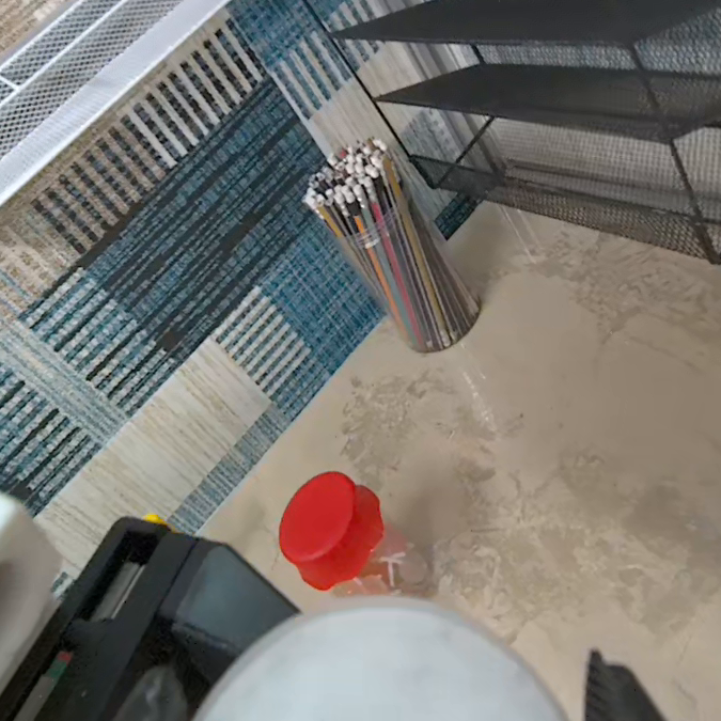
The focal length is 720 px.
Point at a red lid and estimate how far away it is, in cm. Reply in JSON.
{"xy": [329, 534], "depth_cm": 47.9}
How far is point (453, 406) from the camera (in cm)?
64.3
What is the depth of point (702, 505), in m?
0.467
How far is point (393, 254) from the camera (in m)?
0.637
